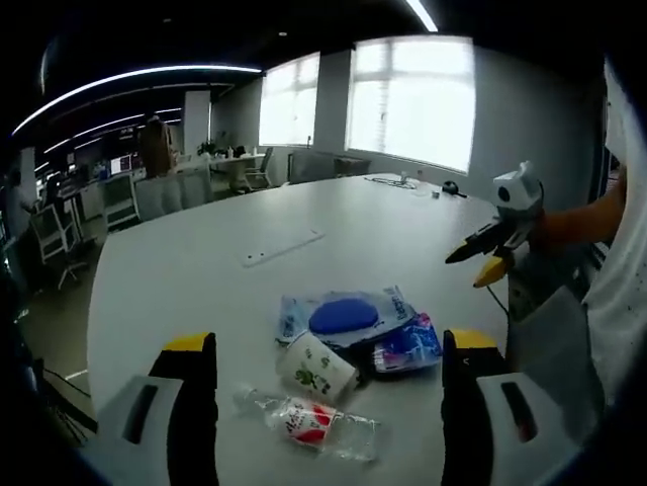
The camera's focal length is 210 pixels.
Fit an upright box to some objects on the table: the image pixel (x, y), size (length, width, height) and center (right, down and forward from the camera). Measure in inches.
1. blue wet wipes pack: [416, 345]; [4.1, 4.0, 2.4]; [4.9, 5.8, 11.0] in

